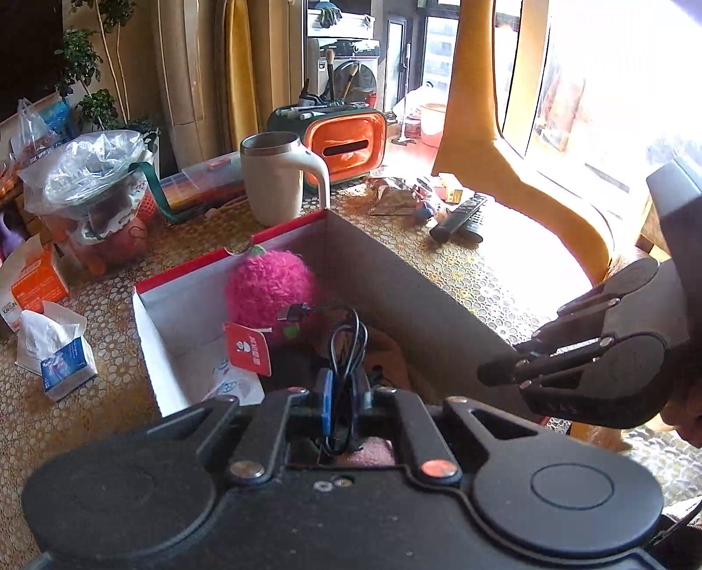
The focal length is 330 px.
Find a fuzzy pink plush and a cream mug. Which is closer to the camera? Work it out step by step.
Fuzzy pink plush: pixel (269, 282), depth ~ 26.5 cm
Cream mug: pixel (274, 159), depth ~ 40.6 cm
Depths: 26.5 < 40.6
Closer: fuzzy pink plush
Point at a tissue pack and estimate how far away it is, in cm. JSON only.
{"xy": [69, 367], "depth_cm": 26.2}
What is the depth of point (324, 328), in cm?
29.3
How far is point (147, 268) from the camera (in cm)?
42.1
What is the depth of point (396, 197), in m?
0.524
